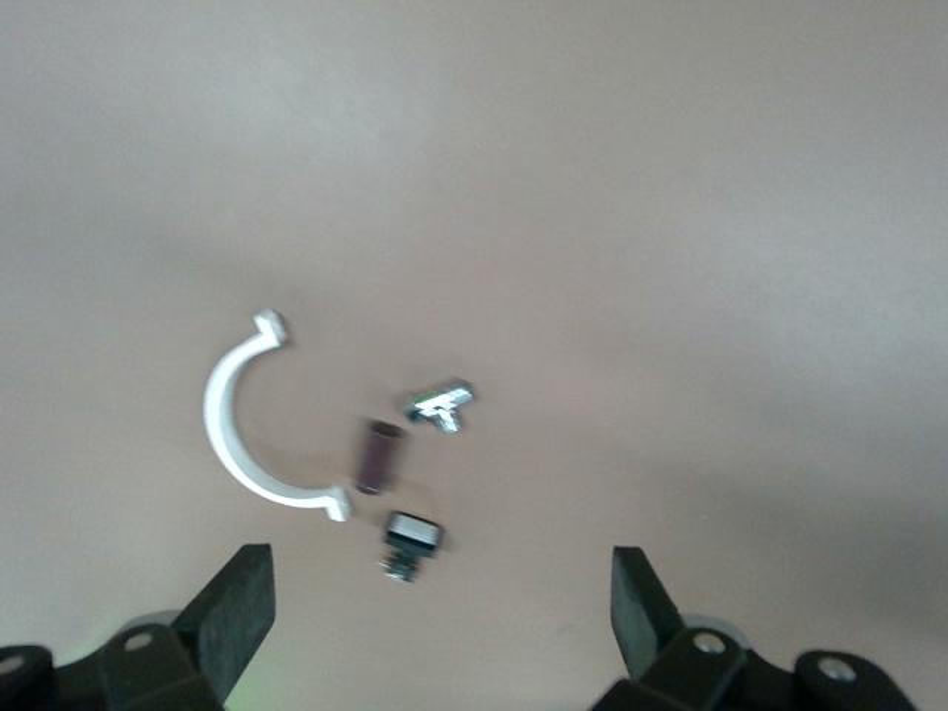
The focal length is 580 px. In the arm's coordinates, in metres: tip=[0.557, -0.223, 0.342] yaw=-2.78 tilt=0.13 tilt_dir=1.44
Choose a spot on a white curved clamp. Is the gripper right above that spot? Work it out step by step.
White curved clamp: pixel (231, 452)
Spot straight below the gripper: (491, 352)
Gap right in the picture ≈ -0.241 m
Gap up in the picture ≈ -0.091 m
Picture right, in the arm's axes = (cos(yaw), sin(yaw)) = (cos(-2.78), sin(-2.78)) = (-0.935, -0.354)
Picture up, in the arm's axes = (-sin(yaw), cos(yaw)) = (0.354, -0.935)
Move = gap right * picture right + gap up * picture up = -0.241 * (-0.935, -0.354) + (-0.091) * (0.354, -0.935) = (0.193, 0.170) m
Goal = tip + move = (0.557, -0.223) + (0.193, 0.170) = (0.750, -0.053) m
Length of the move = sqrt(0.193^2 + 0.170^2) = 0.257 m
Lined up (within 0.02 m)? 0.257 >= 0.02, so no
